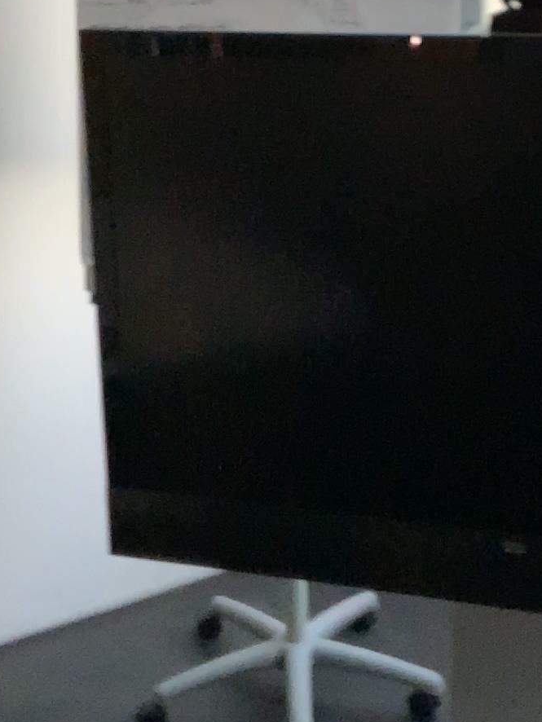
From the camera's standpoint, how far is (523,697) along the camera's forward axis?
2.04 metres

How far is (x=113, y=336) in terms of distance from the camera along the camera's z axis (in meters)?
2.03

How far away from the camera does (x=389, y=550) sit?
1986mm

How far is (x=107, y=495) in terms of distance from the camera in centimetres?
214

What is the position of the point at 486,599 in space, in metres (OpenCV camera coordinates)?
(0.32, 0.35, 1.97)

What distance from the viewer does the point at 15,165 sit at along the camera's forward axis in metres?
2.67

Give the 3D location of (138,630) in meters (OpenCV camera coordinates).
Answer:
(-0.29, 0.59, 2.95)

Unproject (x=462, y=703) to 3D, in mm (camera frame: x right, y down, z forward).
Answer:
(298, 530, 2087)

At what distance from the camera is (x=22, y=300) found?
2763 millimetres

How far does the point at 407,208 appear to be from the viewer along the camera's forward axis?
1813 mm

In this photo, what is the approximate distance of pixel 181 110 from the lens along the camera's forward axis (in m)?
1.86

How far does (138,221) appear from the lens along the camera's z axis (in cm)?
194
